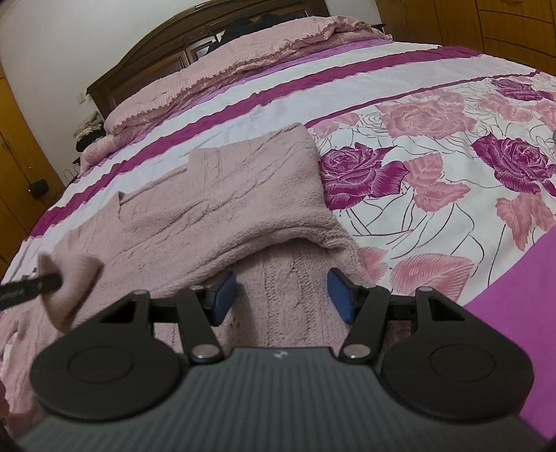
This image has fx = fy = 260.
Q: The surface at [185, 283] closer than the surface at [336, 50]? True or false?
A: true
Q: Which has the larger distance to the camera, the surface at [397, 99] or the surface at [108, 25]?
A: The surface at [108, 25] sits farther back.
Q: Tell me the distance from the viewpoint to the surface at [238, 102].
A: Its depth is about 62.5 cm.
